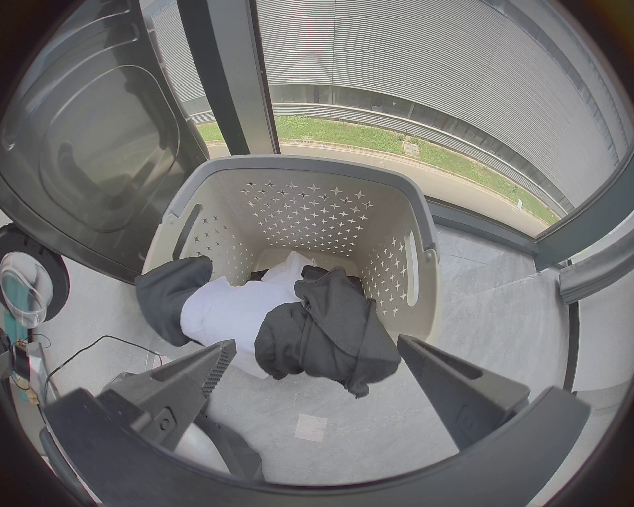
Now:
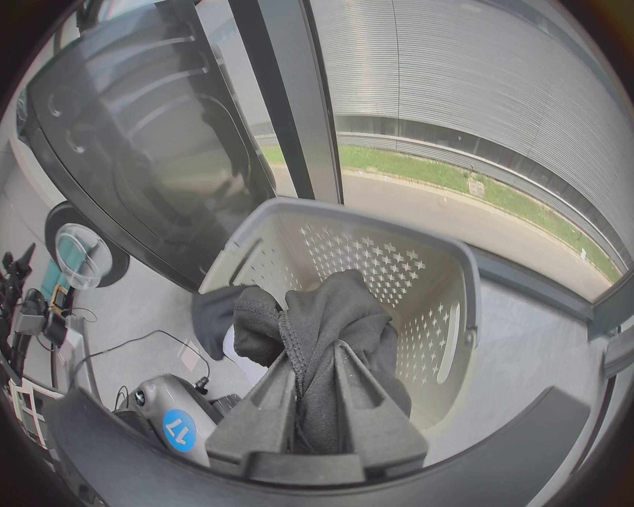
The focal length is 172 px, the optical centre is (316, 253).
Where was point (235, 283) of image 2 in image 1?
[179, 257]
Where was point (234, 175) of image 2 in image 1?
[162, 147]
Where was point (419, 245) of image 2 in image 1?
[365, 183]
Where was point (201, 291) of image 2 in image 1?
[143, 272]
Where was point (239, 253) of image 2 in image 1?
[178, 222]
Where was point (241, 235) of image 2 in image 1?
[178, 201]
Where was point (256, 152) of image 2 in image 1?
[186, 119]
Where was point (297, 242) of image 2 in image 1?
[240, 204]
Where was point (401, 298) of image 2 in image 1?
[354, 245]
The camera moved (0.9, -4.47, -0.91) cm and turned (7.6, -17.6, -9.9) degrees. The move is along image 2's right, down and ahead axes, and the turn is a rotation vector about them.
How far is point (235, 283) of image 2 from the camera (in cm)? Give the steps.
Same point in image 1: (179, 257)
Lens distortion: too large to triangulate
Estimated depth ≈ 30.2 cm
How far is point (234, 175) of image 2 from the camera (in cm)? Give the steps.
Same point in image 1: (162, 147)
Lens distortion: too large to triangulate
Estimated depth ≈ 38.3 cm
